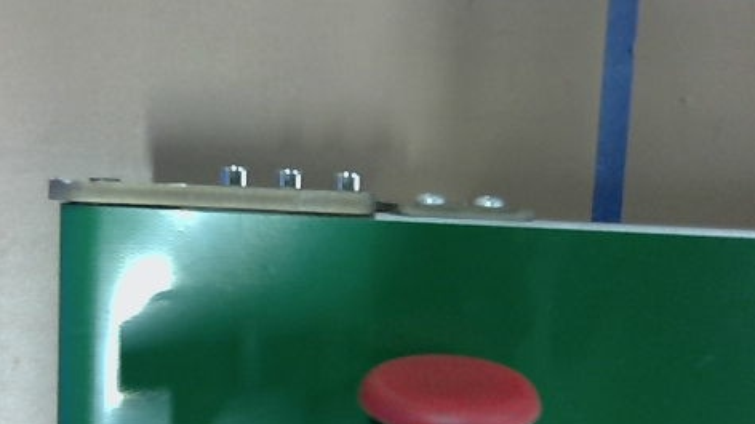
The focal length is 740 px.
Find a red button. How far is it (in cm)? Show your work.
Location: (474, 400)
Edges: (360, 400), (539, 400)
Span in the image = 539 − 360 = 179 px
Real span ≈ 4.4 cm
Depth = focal length × real span / span in the image = 740 × 4.4 / 179 = 18.2 cm
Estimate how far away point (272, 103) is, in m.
0.25
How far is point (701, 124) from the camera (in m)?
0.25
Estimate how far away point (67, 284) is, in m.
0.18
